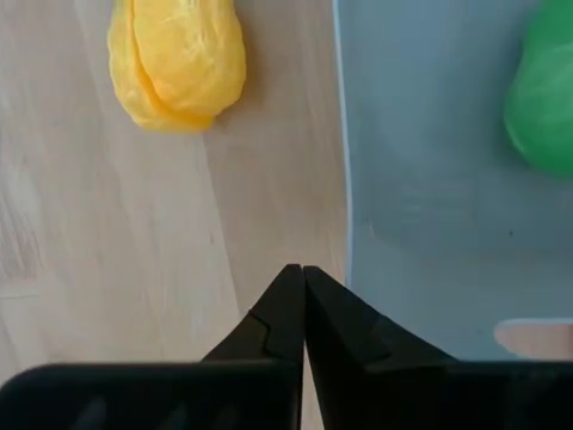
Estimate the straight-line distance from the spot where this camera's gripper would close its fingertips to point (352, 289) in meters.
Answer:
0.07

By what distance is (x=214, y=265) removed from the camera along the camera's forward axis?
182mm

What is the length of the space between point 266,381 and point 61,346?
0.22 metres

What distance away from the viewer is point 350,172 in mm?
160

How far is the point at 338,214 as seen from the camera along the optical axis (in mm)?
167

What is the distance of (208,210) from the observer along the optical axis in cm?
17.6

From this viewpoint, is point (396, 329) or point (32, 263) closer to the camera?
point (396, 329)

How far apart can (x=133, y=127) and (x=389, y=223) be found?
12.1 centimetres

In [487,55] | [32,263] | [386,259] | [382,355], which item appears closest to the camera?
[382,355]

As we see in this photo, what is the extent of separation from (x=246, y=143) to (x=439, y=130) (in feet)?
0.26

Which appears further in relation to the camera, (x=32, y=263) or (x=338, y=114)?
(x=32, y=263)

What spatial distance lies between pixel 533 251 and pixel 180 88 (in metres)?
0.15

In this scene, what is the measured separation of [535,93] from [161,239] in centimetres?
15.6

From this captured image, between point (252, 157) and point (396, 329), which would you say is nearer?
point (396, 329)

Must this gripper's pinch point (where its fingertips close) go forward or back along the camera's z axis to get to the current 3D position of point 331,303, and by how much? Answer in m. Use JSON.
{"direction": "back", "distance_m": 0.028}

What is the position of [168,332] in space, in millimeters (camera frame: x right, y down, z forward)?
(-60, 60, 194)

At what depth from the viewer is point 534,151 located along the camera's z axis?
0.396ft

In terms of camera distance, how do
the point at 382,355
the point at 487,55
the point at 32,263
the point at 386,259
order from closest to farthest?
the point at 382,355, the point at 487,55, the point at 386,259, the point at 32,263

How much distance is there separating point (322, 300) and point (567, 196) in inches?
4.75

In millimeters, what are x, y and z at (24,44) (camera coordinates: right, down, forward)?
(-121, -79, 172)

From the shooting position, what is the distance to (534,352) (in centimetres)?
16.7

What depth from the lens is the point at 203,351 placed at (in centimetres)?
19.4

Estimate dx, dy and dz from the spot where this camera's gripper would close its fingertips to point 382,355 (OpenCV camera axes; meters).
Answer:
(0.009, 0.002, -0.049)

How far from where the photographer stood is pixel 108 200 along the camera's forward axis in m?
0.18

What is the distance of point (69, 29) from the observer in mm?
168

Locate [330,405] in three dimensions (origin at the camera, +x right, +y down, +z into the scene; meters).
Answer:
(0.009, 0.039, 0.079)

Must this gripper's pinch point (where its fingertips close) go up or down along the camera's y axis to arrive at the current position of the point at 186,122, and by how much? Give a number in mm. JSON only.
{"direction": "up", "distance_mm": 54}
